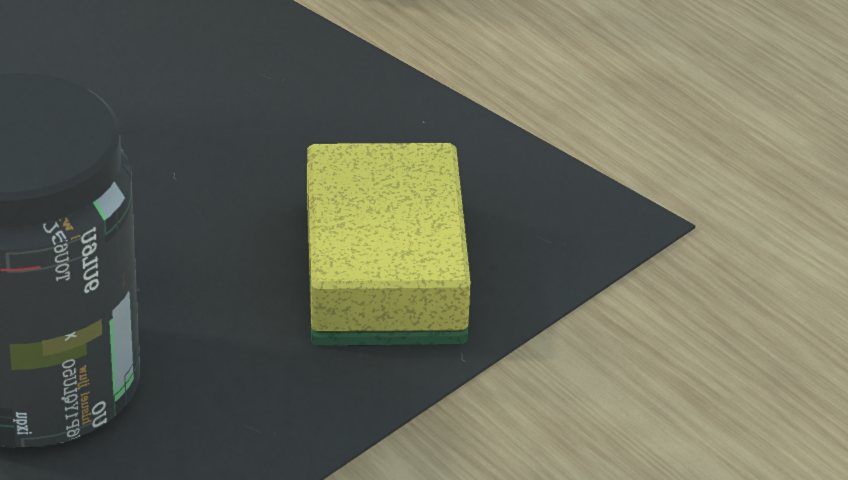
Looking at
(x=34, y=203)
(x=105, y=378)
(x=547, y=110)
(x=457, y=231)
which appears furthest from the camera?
(x=547, y=110)

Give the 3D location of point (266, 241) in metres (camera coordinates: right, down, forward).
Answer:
(-0.061, 0.001, 1.062)

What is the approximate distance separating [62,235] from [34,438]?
8.7 cm

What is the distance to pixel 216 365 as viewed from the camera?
1002 mm

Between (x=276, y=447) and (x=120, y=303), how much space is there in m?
0.077

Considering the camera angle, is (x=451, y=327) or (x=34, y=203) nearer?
(x=34, y=203)

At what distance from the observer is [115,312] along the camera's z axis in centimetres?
94.3

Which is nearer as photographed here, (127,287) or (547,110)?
(127,287)

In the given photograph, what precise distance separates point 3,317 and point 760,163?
0.346m

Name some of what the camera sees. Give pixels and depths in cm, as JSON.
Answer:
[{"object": "sponge", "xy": [386, 245], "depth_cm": 101.3}]

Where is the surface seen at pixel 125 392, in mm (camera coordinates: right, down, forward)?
(-106, 54, 970)

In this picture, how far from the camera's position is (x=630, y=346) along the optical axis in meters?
1.020

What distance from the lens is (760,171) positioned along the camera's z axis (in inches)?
43.71

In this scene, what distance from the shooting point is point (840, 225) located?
42.64 inches

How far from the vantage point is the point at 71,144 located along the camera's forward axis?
91.5 centimetres

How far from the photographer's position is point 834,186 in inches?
43.45

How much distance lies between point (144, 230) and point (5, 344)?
0.486 feet

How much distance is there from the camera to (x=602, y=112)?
1.140 m
